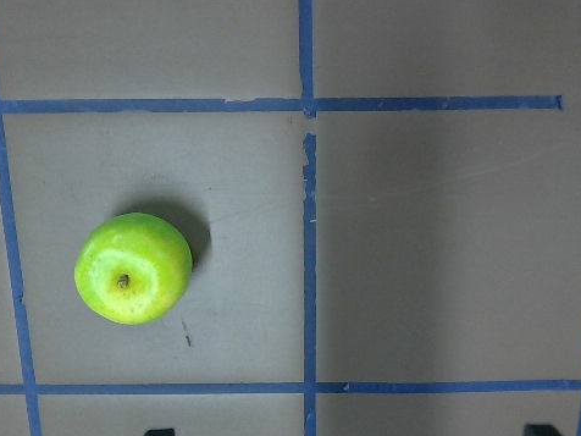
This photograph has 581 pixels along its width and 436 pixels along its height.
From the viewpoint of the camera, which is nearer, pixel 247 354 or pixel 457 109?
pixel 457 109

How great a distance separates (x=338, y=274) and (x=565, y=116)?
0.696 feet

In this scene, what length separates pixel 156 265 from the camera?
39.9cm

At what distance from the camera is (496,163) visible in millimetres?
438

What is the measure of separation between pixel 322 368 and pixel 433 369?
0.10 m

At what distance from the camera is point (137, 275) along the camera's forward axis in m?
0.40

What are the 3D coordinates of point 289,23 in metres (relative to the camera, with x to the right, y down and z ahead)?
(0.000, -0.142, 0.417)

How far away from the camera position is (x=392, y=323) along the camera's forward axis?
0.47 m

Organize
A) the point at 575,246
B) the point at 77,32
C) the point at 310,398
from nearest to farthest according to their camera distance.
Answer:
the point at 77,32, the point at 575,246, the point at 310,398

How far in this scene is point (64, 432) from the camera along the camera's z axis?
494 mm

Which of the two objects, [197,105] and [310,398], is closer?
[197,105]

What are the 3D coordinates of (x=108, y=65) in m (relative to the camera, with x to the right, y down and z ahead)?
(-0.135, -0.113, 0.425)

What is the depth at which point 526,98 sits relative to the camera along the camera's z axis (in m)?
0.43

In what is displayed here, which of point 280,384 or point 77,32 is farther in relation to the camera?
point 280,384

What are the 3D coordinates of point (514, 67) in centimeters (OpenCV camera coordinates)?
(16.7, -11.2, 42.2)

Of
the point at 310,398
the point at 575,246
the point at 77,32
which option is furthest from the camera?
the point at 310,398

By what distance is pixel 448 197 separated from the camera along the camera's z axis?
444 millimetres

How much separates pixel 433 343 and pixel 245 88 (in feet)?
0.85

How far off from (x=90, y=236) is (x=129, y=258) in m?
0.04

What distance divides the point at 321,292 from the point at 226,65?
0.19 meters

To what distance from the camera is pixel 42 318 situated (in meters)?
0.47

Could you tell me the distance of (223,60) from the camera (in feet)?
1.39

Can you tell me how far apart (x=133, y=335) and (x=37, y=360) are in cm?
8.6
